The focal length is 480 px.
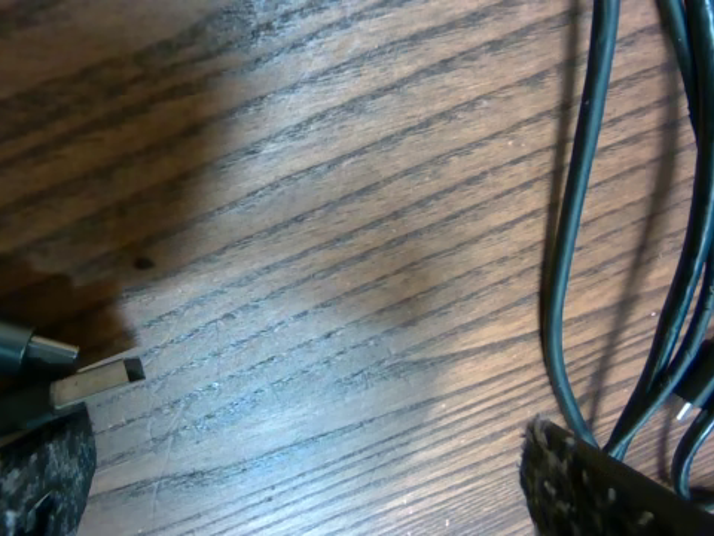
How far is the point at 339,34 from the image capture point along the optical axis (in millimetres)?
82

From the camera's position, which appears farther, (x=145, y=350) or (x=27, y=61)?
(x=145, y=350)

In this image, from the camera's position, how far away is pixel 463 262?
4.41 inches

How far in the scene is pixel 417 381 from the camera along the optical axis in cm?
12.1

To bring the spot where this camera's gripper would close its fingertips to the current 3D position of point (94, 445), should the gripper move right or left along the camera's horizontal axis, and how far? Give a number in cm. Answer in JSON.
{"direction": "left", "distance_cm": 4.3}

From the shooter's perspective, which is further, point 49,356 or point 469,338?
point 469,338

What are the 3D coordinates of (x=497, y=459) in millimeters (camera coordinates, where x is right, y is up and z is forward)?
(41, -57, 147)

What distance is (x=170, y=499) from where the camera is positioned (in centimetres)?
10.6

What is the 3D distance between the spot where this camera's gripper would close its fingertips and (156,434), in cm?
3.3

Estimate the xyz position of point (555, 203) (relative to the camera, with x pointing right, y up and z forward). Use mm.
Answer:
(45, 15, 116)

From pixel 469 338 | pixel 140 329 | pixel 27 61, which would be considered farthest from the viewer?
pixel 469 338

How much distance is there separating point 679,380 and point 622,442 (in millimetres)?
26

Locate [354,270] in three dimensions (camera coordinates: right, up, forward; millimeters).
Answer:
(-1, 0, 101)

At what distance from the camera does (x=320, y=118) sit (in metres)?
0.086

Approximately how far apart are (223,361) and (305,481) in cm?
4.4

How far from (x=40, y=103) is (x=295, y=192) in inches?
1.70

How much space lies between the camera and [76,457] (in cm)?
8.4

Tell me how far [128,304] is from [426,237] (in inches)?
2.41

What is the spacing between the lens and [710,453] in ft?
0.646

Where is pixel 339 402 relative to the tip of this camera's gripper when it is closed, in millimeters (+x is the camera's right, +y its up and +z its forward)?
(5, 2, 20)

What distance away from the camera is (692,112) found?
0.119m

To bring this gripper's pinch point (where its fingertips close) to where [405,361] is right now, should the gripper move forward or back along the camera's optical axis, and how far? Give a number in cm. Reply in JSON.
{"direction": "forward", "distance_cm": 2.2}

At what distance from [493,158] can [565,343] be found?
2.43 inches

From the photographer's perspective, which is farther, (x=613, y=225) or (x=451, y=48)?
(x=613, y=225)

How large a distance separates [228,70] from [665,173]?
10.9 cm

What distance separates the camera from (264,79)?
0.080 metres

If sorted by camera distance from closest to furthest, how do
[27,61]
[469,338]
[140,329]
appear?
[27,61]
[140,329]
[469,338]
